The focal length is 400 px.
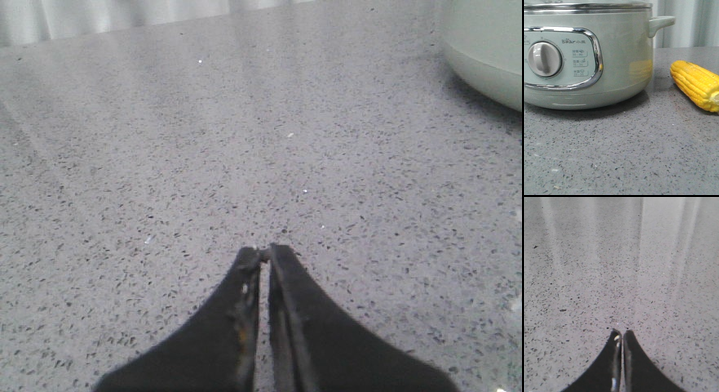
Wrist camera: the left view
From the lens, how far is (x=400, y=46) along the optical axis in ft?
1.27

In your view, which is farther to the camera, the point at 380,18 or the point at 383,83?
the point at 380,18

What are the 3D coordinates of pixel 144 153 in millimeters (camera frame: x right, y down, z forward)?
(-82, -19, 282)

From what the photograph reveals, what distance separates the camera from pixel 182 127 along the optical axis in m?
0.31

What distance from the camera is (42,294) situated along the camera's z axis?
0.18 metres

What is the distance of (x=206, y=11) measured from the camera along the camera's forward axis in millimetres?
604

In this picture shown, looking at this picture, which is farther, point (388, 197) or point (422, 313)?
point (388, 197)

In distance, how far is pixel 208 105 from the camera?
33.6cm

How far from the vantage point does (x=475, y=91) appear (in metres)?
0.29

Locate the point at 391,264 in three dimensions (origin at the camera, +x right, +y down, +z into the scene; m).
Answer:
(0.055, 0.036, 0.171)

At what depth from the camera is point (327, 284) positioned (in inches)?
6.57

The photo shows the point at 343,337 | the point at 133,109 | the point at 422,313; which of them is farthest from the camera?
the point at 133,109

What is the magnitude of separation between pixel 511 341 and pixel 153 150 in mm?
230

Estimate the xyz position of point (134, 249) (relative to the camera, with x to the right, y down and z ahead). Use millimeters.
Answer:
(-63, 35, 201)

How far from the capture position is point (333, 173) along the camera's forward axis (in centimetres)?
23.1

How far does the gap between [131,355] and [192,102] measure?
9.29 inches

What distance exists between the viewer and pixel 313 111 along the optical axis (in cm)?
30.0

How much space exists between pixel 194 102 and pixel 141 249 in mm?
176

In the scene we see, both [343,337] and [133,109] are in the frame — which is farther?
[133,109]

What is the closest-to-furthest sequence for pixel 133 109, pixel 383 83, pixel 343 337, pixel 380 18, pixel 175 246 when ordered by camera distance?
1. pixel 343 337
2. pixel 175 246
3. pixel 383 83
4. pixel 133 109
5. pixel 380 18

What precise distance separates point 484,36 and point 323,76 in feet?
0.48

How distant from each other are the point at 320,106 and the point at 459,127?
9.8cm
